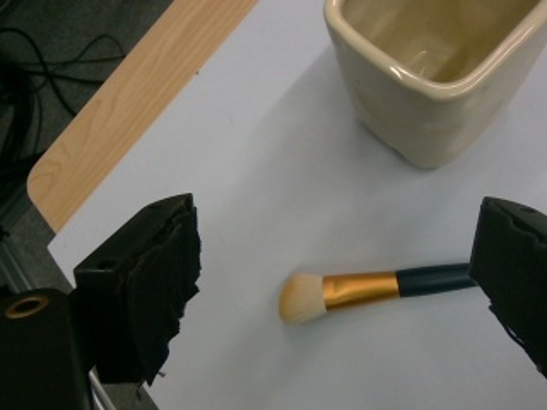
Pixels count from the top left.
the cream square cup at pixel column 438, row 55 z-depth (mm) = 253
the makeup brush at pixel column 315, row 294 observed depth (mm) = 233
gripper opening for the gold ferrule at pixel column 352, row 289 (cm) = 1.8
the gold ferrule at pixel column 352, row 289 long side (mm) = 45
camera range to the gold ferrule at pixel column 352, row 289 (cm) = 23.0
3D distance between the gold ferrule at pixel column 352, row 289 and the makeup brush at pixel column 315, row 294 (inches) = 0.9
